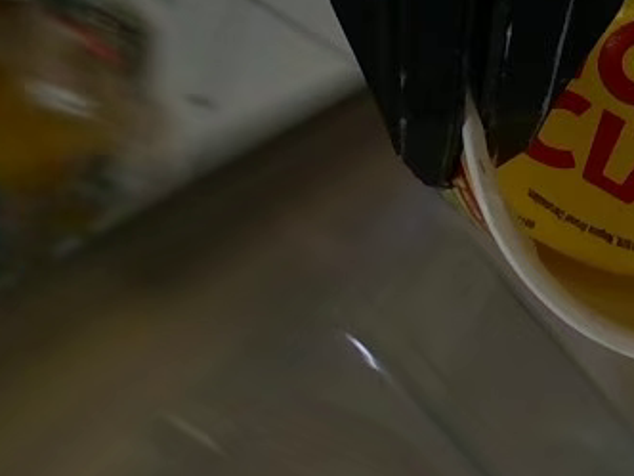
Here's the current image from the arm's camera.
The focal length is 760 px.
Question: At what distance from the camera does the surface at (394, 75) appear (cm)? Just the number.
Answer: 7.8

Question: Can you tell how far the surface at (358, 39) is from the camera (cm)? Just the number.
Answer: 7.7

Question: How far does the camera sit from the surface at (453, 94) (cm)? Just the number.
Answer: 8.2

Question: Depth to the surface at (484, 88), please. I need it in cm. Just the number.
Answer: 8.2

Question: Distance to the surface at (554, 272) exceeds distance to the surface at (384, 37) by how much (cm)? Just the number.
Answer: 3.4

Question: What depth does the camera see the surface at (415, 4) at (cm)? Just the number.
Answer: 7.2

